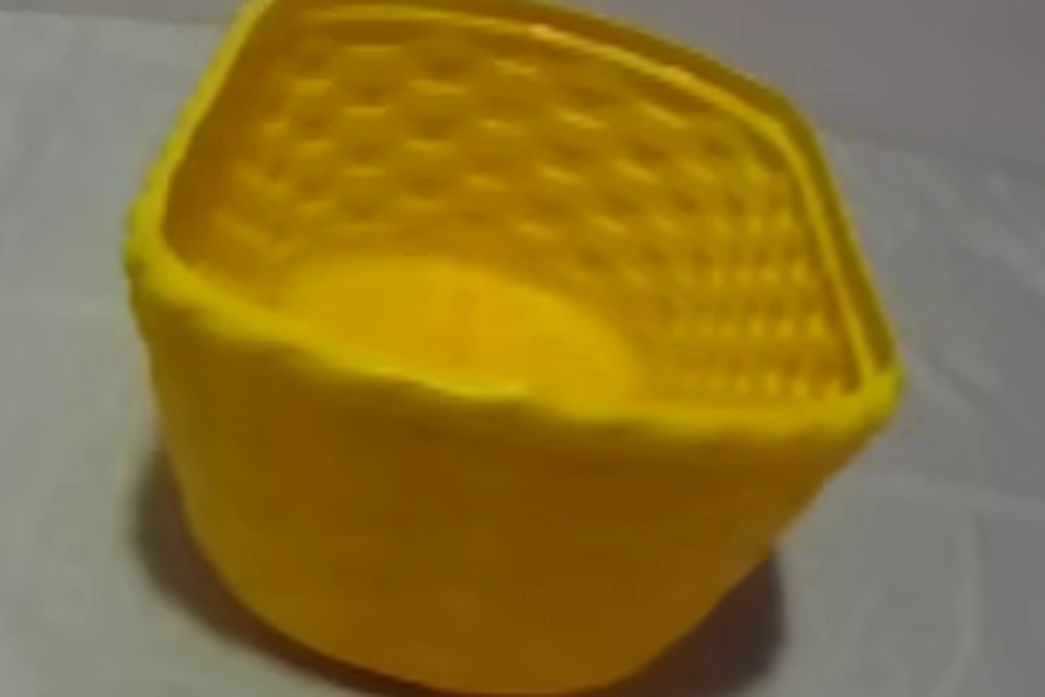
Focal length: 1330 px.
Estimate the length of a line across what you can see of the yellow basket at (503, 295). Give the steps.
Physical size ≈ 16.6 cm
Opposite edges: (147, 181), (810, 497)
Size in the image = √((810 - 147)² + (497 - 181)²) = 734 px
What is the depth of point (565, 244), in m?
0.458
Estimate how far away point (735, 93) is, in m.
0.407
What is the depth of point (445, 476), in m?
0.274
